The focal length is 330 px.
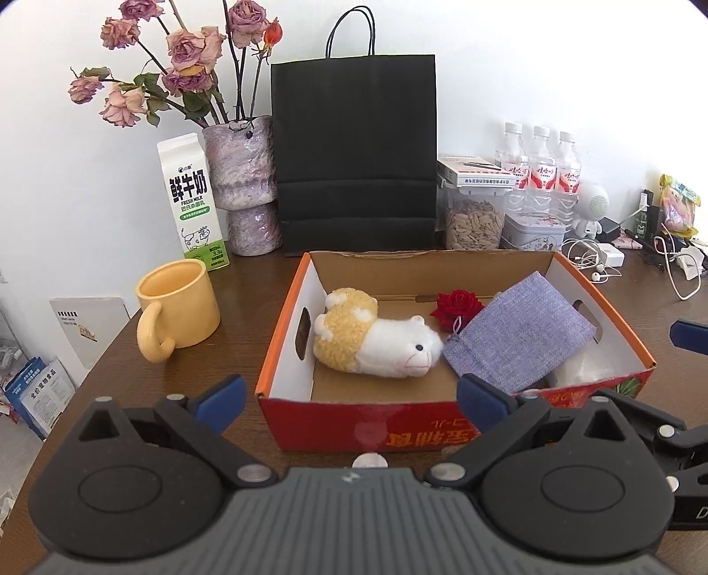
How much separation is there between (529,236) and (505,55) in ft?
1.148

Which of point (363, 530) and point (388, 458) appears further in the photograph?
point (388, 458)

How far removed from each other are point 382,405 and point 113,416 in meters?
0.160

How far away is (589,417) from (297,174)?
0.504m

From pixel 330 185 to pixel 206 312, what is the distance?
0.893 feet

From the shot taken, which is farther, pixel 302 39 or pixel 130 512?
pixel 302 39

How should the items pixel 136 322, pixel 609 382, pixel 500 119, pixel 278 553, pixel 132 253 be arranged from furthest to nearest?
pixel 132 253
pixel 500 119
pixel 136 322
pixel 609 382
pixel 278 553

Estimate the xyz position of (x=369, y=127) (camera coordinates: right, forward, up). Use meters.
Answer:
(0.026, 0.449, 0.251)

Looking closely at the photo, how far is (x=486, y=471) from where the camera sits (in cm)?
6.0

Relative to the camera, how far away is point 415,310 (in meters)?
0.402

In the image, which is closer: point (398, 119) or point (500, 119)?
point (398, 119)

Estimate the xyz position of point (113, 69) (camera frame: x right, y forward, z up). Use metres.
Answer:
(-0.530, 0.456, 0.504)

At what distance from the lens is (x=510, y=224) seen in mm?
518

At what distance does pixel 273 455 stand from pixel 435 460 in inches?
5.10

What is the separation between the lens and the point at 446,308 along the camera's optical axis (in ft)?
1.161

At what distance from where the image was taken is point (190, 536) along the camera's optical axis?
0.124ft

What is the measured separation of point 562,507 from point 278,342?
0.762 ft

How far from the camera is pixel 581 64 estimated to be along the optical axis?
419 millimetres

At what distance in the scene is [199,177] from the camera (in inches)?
17.87

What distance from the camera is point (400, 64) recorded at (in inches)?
15.40

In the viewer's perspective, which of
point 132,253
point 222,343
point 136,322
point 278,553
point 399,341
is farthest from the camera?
point 132,253

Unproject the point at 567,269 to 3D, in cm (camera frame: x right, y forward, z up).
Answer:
(26.6, 34.4, 3.2)

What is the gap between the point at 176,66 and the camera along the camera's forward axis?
0.311 metres
